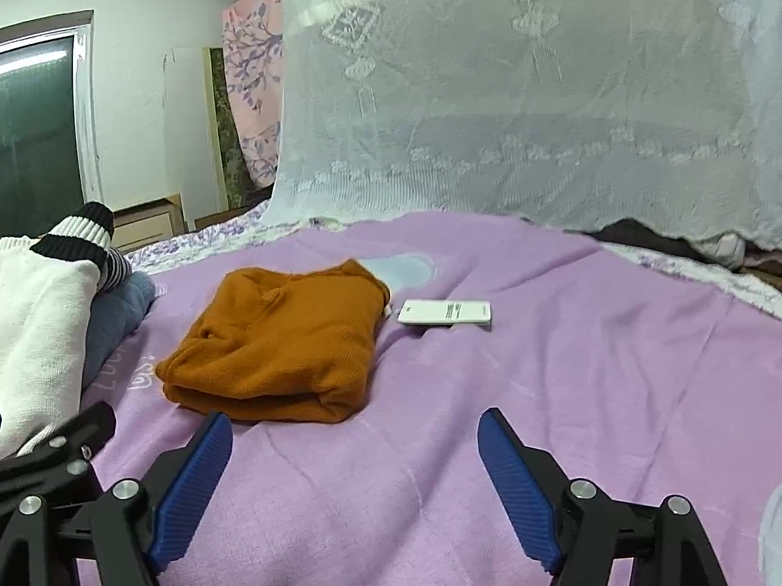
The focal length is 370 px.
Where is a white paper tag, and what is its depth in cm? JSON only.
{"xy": [445, 313], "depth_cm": 32.9}
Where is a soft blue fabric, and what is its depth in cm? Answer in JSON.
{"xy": [119, 322], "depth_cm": 36.3}
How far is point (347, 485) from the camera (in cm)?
17.4
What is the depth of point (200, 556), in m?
0.136
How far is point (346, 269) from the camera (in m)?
0.367
